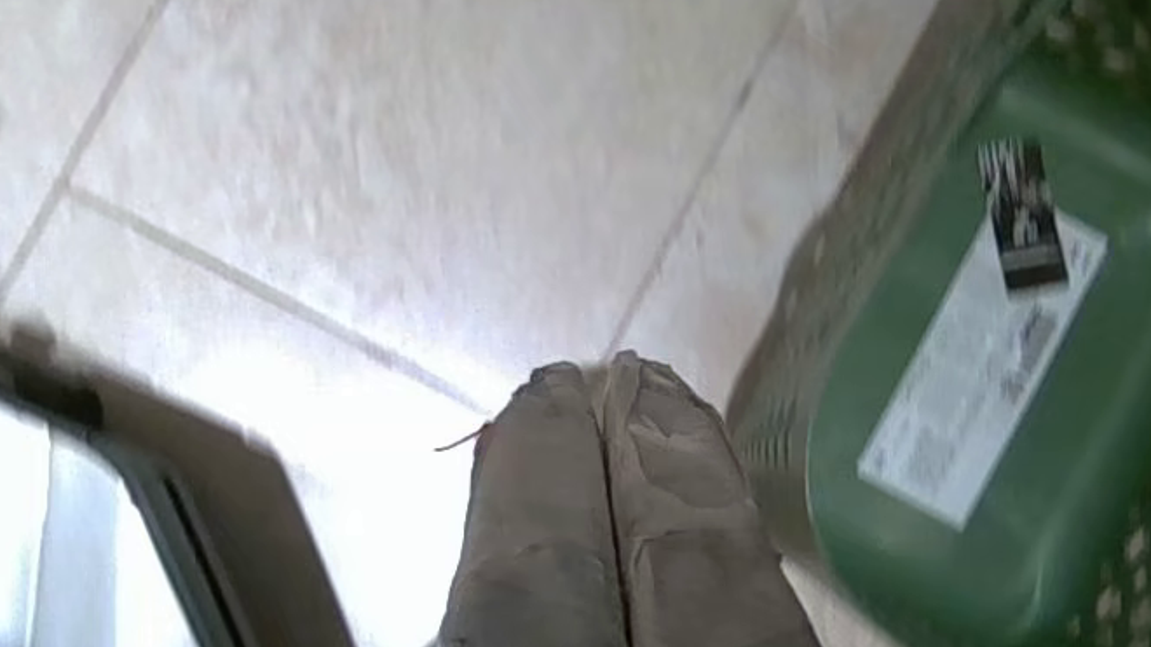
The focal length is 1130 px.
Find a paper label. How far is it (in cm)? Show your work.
Location: (993, 339)
Opposite edges: (928, 328), (1038, 385)
Span in the image = √((1038 − 928)² + (385 − 328)²) = 124 px
Actual span ≈ 7.6 cm
Depth = focal length × actual span / span in the image = 1130 × 7.6 / 124 = 69.3 cm
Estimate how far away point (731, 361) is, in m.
0.682
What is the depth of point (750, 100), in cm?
69.0
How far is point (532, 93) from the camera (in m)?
0.691
